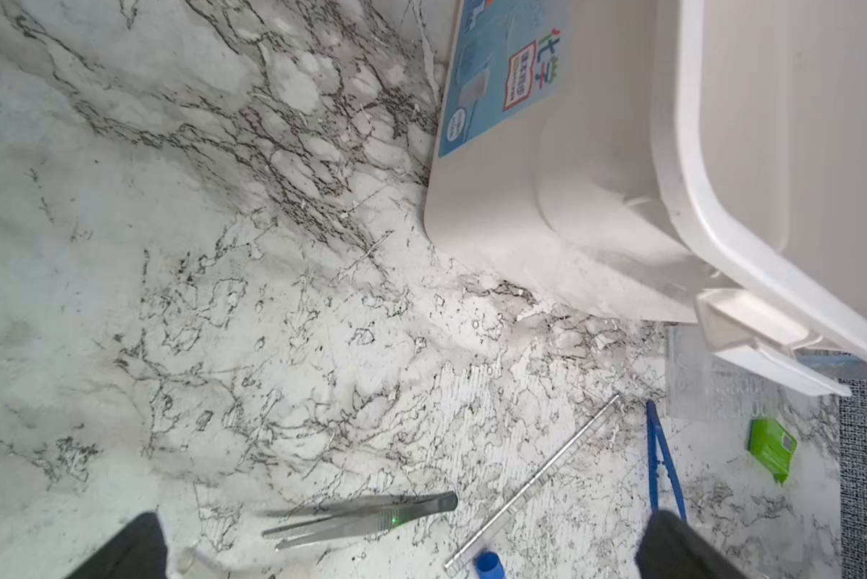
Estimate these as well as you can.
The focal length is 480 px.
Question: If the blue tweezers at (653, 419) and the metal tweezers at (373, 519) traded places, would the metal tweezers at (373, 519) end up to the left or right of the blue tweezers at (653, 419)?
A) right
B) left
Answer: A

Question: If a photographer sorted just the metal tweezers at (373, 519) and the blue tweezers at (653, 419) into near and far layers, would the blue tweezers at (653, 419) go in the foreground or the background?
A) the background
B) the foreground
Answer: A

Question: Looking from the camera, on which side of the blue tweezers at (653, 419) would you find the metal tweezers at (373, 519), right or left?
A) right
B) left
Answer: B

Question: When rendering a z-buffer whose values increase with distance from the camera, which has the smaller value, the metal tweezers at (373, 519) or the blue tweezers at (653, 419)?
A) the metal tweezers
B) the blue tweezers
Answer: A

